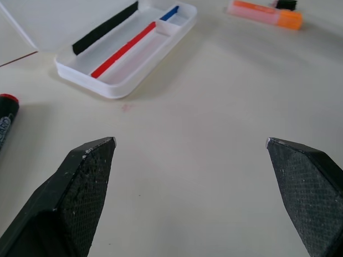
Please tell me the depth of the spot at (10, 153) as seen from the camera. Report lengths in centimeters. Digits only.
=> 17.8
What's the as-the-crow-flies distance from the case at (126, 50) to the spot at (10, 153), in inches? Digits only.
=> 6.3
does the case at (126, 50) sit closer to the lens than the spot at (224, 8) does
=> yep
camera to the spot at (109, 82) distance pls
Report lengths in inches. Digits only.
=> 9.0
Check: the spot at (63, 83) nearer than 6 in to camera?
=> nope
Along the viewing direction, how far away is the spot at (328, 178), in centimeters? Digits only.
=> 6.3
